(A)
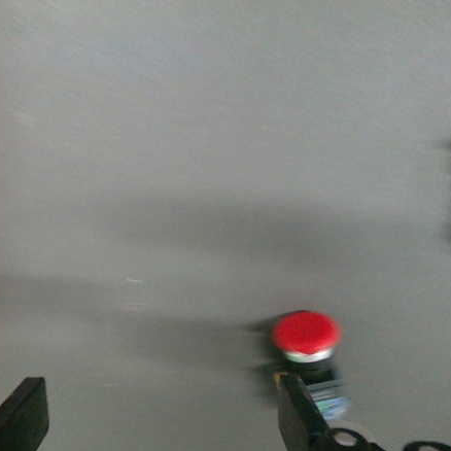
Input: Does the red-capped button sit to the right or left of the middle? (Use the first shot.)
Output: right
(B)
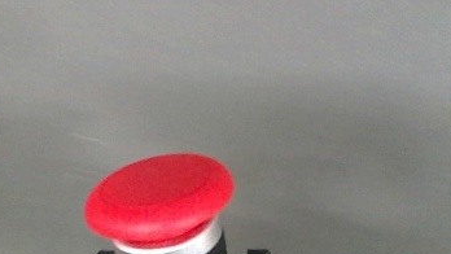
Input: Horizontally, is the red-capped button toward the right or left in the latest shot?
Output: left
